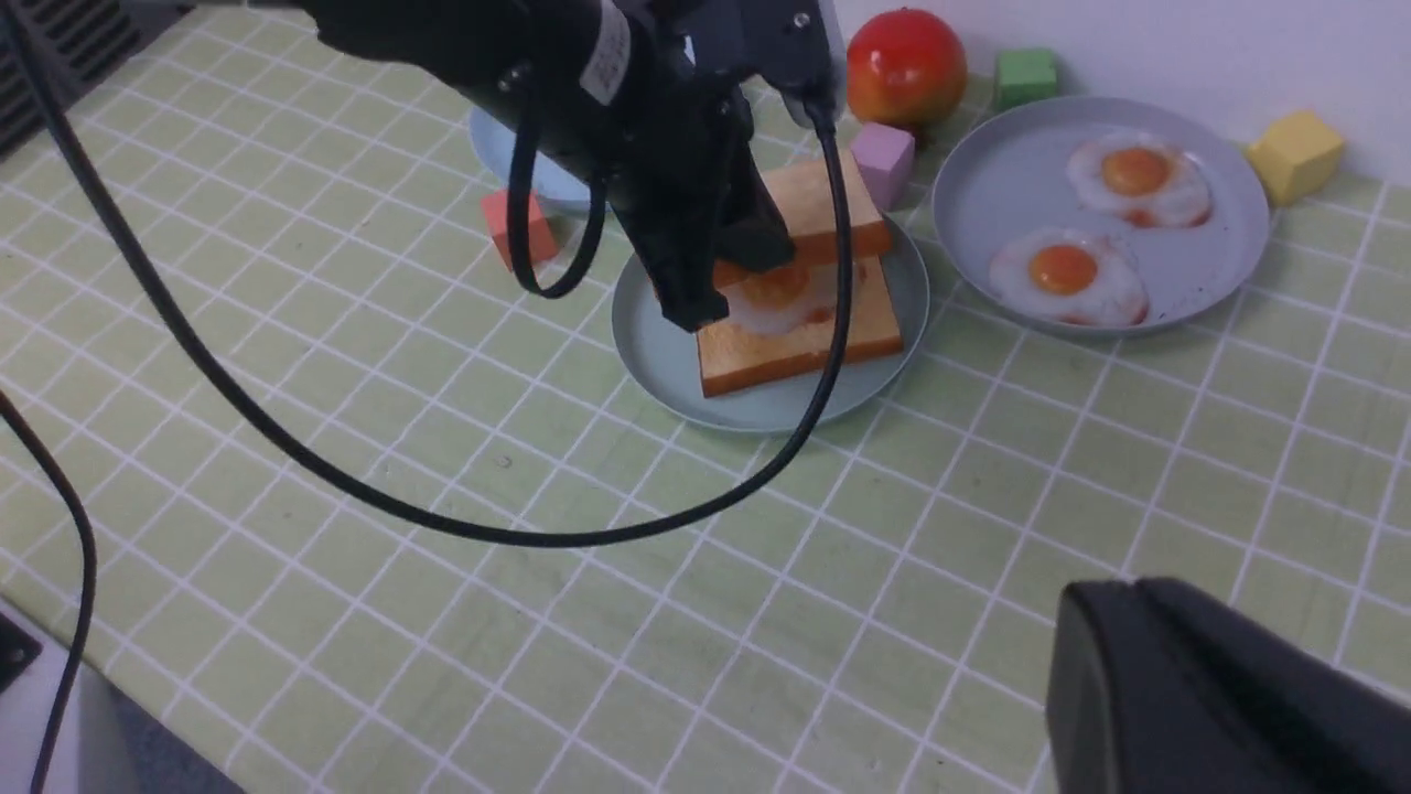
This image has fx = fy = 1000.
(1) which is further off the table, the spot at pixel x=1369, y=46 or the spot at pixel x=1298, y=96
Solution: the spot at pixel x=1369, y=46
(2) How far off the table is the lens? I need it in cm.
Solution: about 47.1 cm
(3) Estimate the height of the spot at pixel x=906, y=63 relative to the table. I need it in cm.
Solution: about 6.6 cm
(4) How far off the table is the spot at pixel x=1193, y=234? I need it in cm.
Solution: about 0.0 cm
